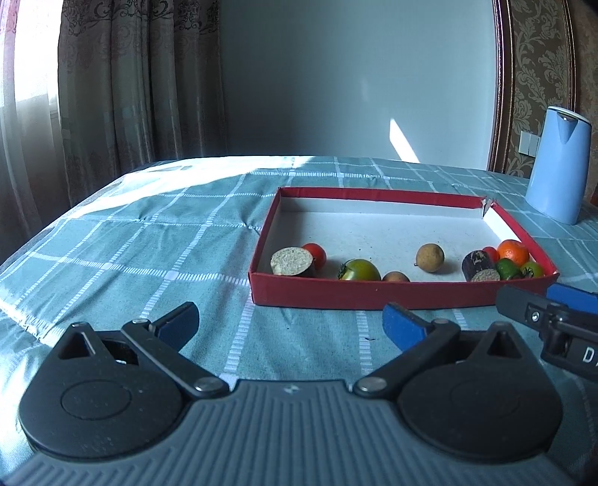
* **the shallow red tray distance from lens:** 7.9 inches.
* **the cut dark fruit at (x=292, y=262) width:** 1.3 inches.
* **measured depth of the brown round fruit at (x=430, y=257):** 9.5 inches.
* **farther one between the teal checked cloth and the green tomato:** The teal checked cloth.
